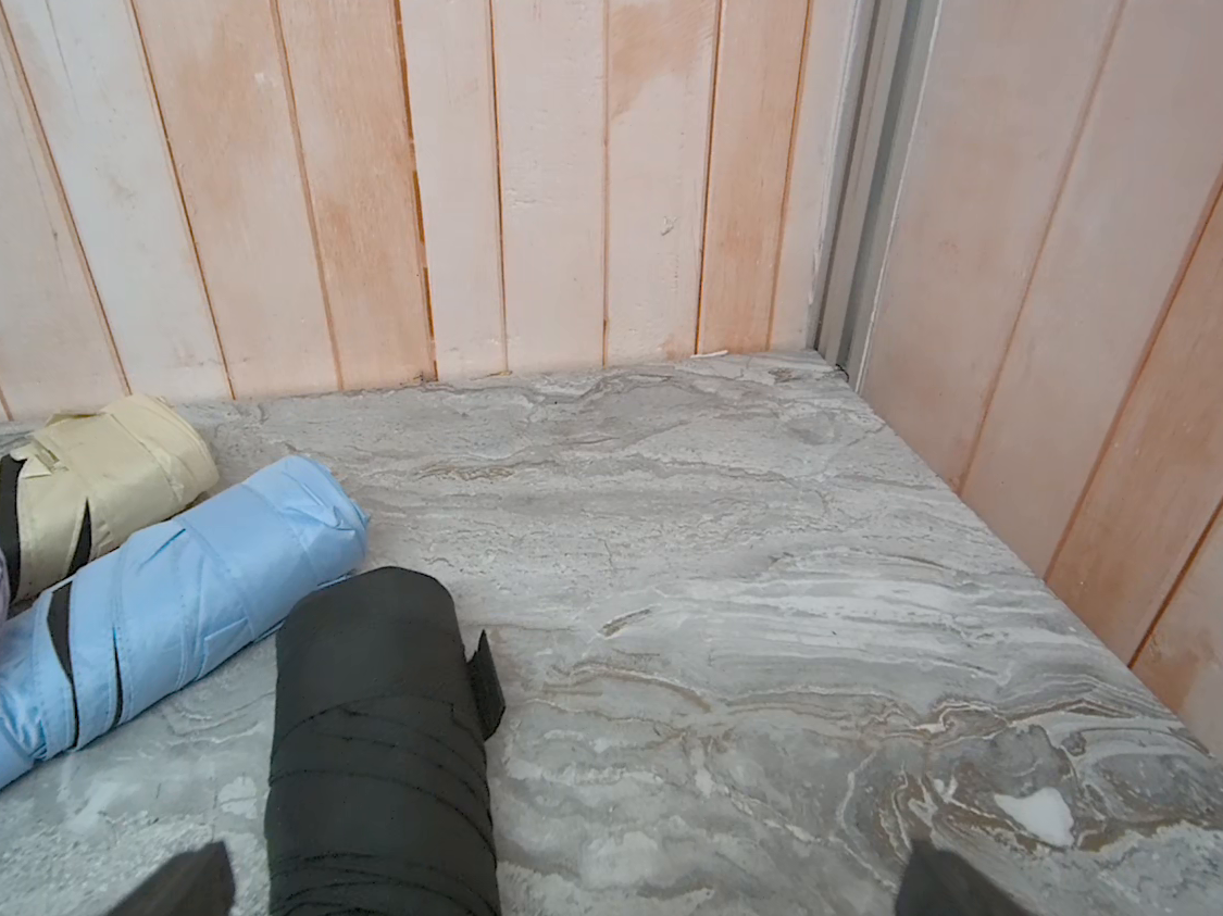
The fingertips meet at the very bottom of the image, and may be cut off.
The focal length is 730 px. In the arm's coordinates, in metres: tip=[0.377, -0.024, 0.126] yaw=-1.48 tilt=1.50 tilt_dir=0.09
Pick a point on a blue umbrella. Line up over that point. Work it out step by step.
Blue umbrella: pixel (169, 619)
Where the gripper would land: below the picture
Error right in the picture ≈ -0.145 m
Error up in the picture ≈ 0.138 m
Picture right, in the arm's axes = (cos(yaw), sin(yaw)) = (cos(-1.48), sin(-1.48)) = (0.091, -0.996)
Picture up, in the arm's axes = (-sin(yaw), cos(yaw)) = (0.996, 0.091)
Move = error right × picture right + error up × picture up = -0.145 × (0.091, -0.996) + 0.138 × (0.996, 0.091) = (0.124, 0.157) m
Target = tip + move = (0.377, -0.024) + (0.124, 0.157) = (0.501, 0.133) m
Distance to move = √(0.124² + 0.157²) = 0.200 m
Lined up before the move (within 0.02 m)? 0.200 ≥ 0.02, so no
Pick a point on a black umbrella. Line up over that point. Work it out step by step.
Black umbrella: pixel (383, 845)
Where the gripper would land: below the picture
Error right in the picture ≈ -0.054 m
Error up in the picture ≈ 0.062 m
Picture right, in the arm's axes = (cos(yaw), sin(yaw)) = (cos(-1.48), sin(-1.48)) = (0.091, -0.996)
Picture up, in the arm's axes = (-sin(yaw), cos(yaw)) = (0.996, 0.091)
Move = error right × picture right + error up × picture up = -0.054 × (0.091, -0.996) + 0.062 × (0.996, 0.091) = (0.057, 0.059) m
Target = tip + move = (0.377, -0.024) + (0.057, 0.059) = (0.434, 0.035) m
Distance to move = √(0.057² + 0.059²) = 0.082 m
Lined up before the move (within 0.02 m)? 0.082 ≥ 0.02, so no
